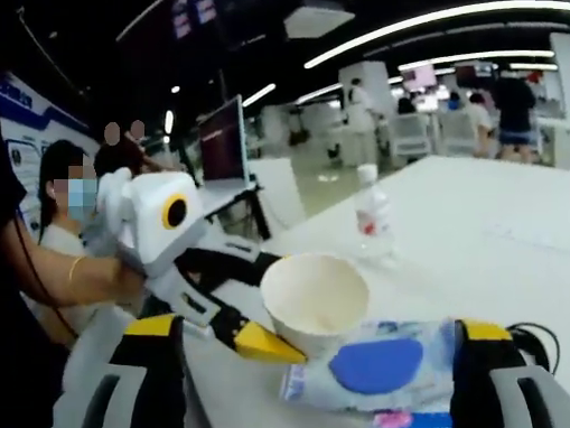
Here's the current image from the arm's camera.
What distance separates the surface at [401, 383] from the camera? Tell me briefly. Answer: In this image, the depth of the surface at [401, 383] is roughly 17.8cm.
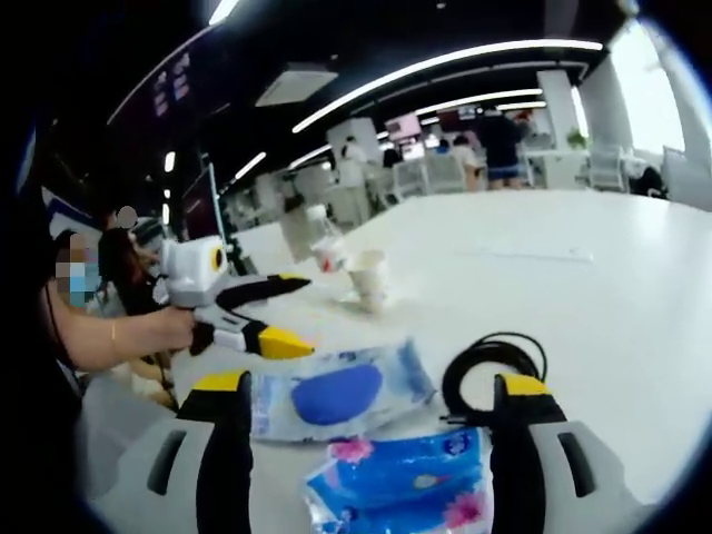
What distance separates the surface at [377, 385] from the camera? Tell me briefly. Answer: In this image, the depth of the surface at [377, 385] is roughly 22.9cm.
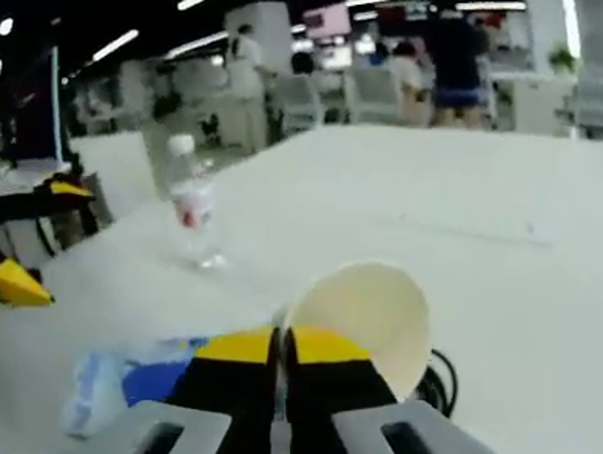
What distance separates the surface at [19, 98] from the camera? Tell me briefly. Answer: In this image, the depth of the surface at [19, 98] is roughly 55.0cm.
